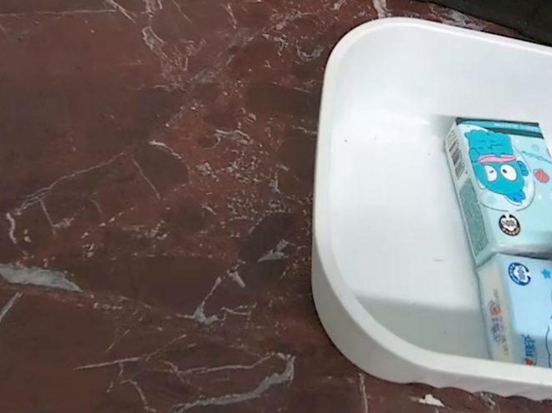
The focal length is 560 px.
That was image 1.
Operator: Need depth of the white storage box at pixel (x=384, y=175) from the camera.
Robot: approx. 30.6 centimeters
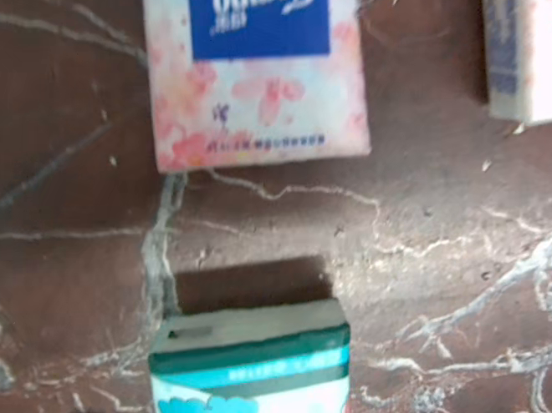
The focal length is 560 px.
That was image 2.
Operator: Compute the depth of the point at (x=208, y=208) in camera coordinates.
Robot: approx. 17.0 centimeters
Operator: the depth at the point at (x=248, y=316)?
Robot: approx. 16.9 centimeters
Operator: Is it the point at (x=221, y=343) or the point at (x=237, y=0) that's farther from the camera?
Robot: the point at (x=221, y=343)
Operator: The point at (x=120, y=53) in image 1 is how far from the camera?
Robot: approx. 32.0 centimeters
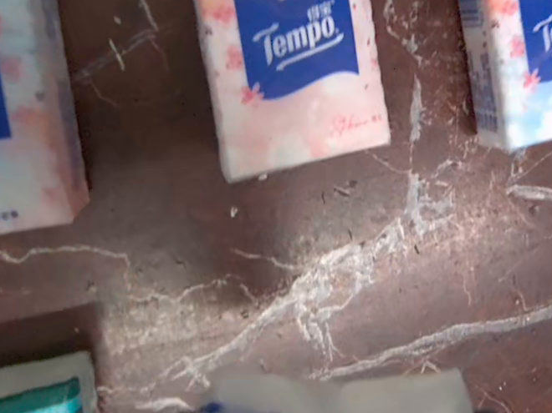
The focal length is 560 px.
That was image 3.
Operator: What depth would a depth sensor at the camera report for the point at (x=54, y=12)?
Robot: approx. 16.5 centimeters
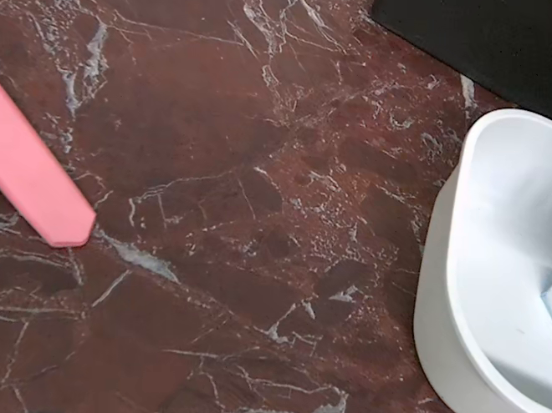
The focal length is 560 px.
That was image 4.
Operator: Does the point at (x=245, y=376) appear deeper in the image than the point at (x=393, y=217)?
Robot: no
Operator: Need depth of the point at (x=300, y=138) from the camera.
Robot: approx. 34.8 centimeters
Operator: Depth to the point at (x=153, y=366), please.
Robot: approx. 27.2 centimeters
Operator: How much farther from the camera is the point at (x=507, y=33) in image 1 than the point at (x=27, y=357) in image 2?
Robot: 20.1 centimeters
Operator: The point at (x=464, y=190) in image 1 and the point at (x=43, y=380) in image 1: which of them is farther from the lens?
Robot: the point at (x=464, y=190) in image 1
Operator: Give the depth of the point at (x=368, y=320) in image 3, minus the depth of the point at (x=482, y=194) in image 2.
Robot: 3.7 centimeters
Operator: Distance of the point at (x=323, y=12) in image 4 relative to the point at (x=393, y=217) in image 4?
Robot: approx. 16.1 centimeters
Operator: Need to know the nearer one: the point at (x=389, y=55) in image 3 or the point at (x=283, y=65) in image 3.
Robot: the point at (x=283, y=65) in image 3
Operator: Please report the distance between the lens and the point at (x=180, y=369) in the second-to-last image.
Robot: approx. 20.9 centimeters
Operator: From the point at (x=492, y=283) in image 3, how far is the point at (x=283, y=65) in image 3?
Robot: approx. 12.1 centimeters
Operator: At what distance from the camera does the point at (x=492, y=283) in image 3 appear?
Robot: approx. 21.7 centimeters
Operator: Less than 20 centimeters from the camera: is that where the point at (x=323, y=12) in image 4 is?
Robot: no
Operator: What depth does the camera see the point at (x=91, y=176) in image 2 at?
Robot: approx. 16.5 centimeters
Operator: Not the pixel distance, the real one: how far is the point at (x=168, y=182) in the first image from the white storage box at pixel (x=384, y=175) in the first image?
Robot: approx. 11.5 centimeters
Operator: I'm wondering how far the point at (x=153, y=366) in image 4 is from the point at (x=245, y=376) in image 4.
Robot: approx. 4.2 centimeters
